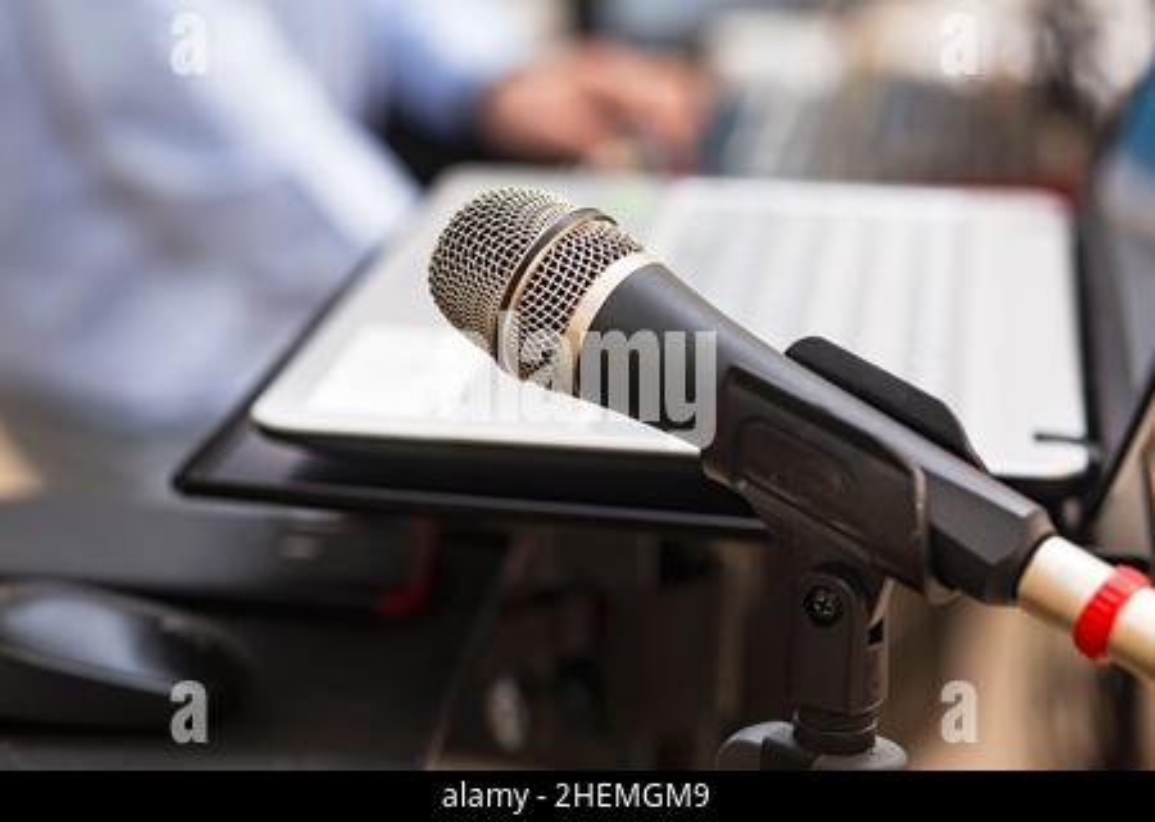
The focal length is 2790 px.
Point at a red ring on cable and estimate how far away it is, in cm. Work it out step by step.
Location: (1104, 610)
Edges: (1079, 651), (1133, 568)
Size in pixels = √((1133 − 1079)² + (651 − 568)²) = 99 px
True size ≈ 2.5 cm
Depth = focal length × true size ÷ size in pixels = 2790 × 2.5 ÷ 99 = 70.5 cm
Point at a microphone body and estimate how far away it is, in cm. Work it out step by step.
Location: (812, 450)
Edges: (586, 301), (1017, 574)
Size in pixels = √((1017 − 586)² + (574 − 301)²) = 510 px
True size ≈ 13.6 cm
Depth = focal length × true size ÷ size in pixels = 2790 × 13.6 ÷ 510 = 74.4 cm
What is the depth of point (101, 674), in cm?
95.7
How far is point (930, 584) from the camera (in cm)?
73.4
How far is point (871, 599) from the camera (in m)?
0.763
